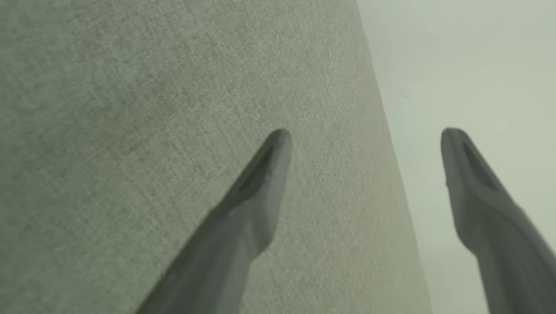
the spot at x=534, y=61 distance from viewpoint = 21.0 inches
farther object (the spot at x=461, y=209 | the spot at x=342, y=186) = The spot at x=342, y=186
distant one of the spot at x=339, y=186, the spot at x=21, y=301 = The spot at x=339, y=186
est. distance the spot at x=21, y=301 to the spot at x=201, y=122 = 3.4 inches
camera proximity the spot at x=201, y=122 vs the spot at x=519, y=8 = The spot at x=201, y=122
